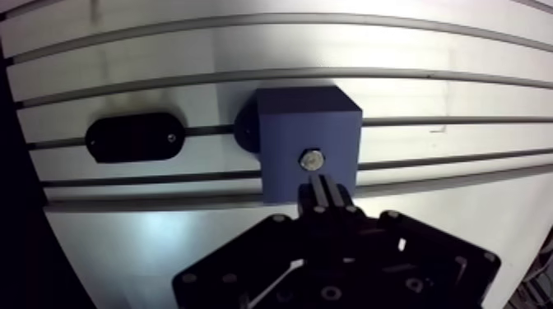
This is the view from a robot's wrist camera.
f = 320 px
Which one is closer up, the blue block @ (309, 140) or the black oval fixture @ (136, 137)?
the blue block

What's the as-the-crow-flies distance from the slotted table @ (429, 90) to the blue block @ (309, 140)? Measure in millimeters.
roughly 157 mm

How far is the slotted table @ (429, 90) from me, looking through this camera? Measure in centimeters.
roughly 28 cm

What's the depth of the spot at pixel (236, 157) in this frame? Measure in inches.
roughly 12 in

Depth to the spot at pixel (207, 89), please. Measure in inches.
roughly 11 in

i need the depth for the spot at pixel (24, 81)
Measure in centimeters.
roughly 25 cm

